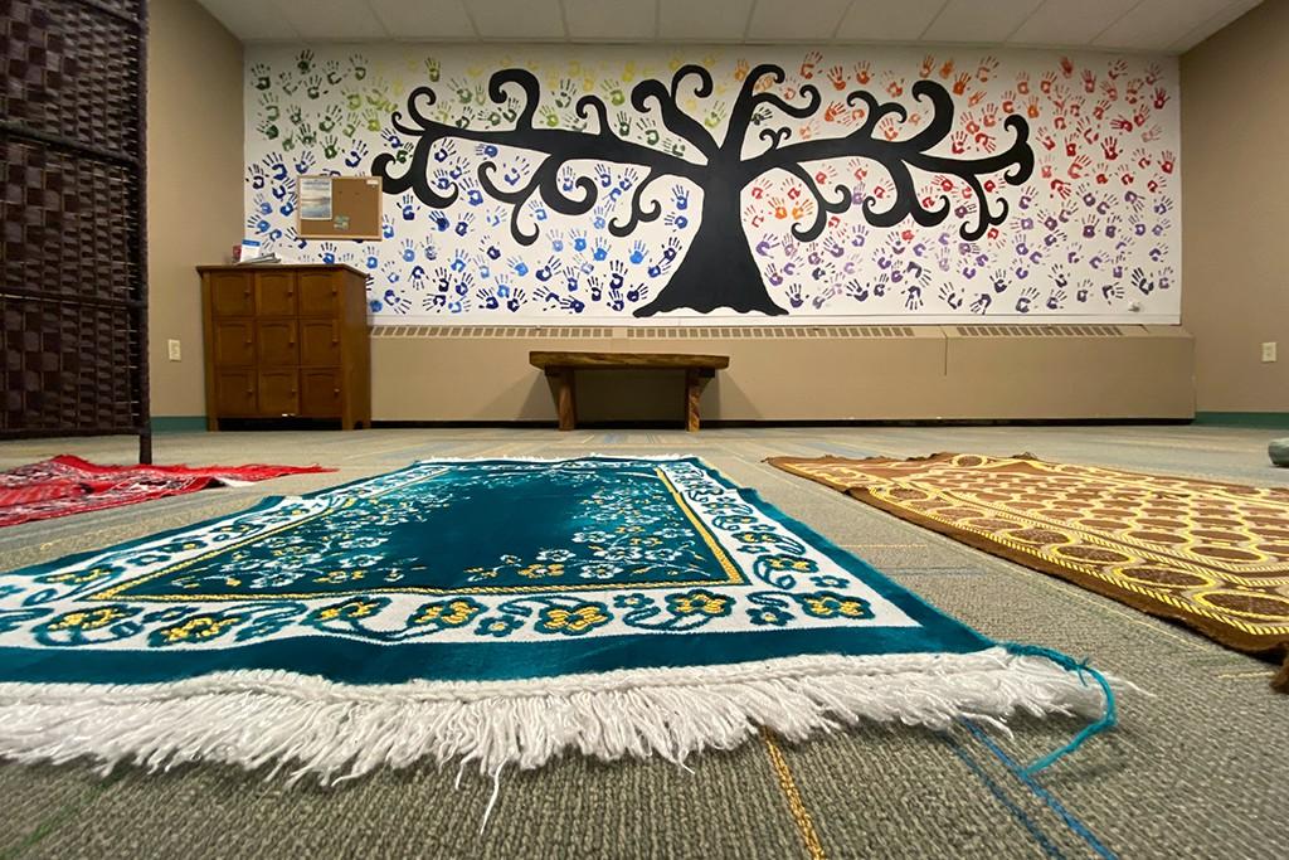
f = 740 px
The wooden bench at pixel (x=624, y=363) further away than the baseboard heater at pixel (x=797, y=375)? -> no
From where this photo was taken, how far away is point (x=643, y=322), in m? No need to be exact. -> approximately 4.88 metres
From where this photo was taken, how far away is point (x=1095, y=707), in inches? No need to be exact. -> approximately 46 inches
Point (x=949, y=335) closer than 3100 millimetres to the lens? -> no
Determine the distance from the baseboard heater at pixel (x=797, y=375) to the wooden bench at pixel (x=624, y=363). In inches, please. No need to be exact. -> approximately 52 inches
